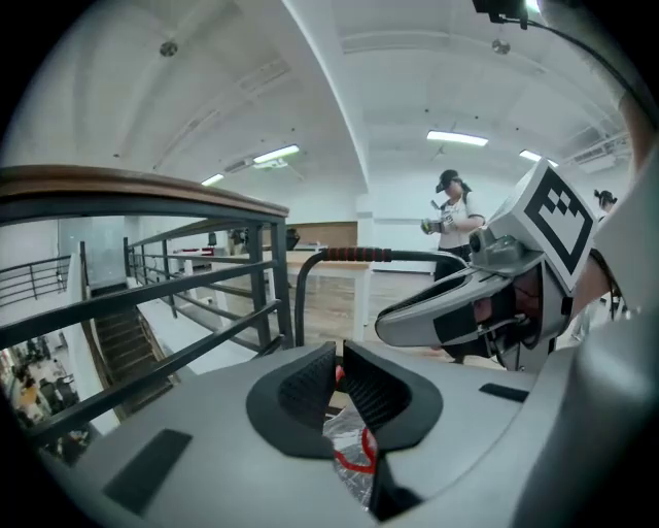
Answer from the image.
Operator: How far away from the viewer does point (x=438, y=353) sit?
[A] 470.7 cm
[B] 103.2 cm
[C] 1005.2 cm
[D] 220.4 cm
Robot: B
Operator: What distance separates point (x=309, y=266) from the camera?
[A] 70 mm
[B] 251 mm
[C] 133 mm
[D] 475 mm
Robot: D
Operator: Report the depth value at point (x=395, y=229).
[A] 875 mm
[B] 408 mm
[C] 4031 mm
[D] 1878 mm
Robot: C
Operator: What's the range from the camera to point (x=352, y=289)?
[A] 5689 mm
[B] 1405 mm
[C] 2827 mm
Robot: C
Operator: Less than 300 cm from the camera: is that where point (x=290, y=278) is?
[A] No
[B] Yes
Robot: A
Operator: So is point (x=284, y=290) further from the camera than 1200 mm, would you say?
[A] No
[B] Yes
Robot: A
